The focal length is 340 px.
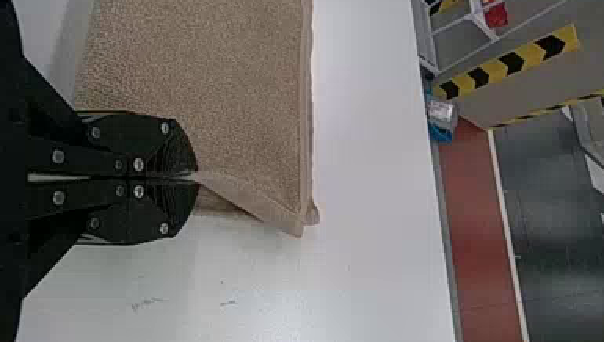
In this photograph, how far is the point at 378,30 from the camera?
0.416 meters

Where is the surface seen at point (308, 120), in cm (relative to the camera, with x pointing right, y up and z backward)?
(0.6, 4.4, -29.9)

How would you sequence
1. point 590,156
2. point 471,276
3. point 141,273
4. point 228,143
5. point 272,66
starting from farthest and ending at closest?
1. point 590,156
2. point 471,276
3. point 272,66
4. point 228,143
5. point 141,273

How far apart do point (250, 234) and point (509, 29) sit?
220.1 cm

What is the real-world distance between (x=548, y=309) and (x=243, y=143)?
3.460 meters

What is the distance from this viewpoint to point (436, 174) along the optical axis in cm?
205.0

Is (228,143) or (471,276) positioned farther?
(471,276)

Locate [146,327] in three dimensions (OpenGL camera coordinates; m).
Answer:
(-0.084, -0.085, -0.184)

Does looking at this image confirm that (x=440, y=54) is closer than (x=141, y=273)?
No

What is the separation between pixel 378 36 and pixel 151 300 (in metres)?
0.369

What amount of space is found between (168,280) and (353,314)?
0.156 m

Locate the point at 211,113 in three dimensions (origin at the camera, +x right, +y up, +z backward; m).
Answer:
(-0.064, 0.040, -0.241)

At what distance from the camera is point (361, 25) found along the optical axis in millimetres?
394

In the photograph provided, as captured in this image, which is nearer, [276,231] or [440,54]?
[276,231]

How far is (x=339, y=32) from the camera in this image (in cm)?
36.4

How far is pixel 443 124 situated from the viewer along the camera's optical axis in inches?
79.76

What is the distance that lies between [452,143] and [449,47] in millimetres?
628

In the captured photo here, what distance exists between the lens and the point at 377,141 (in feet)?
1.174

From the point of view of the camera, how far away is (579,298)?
3.360 m

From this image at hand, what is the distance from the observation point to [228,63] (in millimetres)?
262

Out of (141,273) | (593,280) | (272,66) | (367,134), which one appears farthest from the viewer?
(593,280)

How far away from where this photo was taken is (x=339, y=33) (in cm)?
36.3

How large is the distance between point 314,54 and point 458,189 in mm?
2148
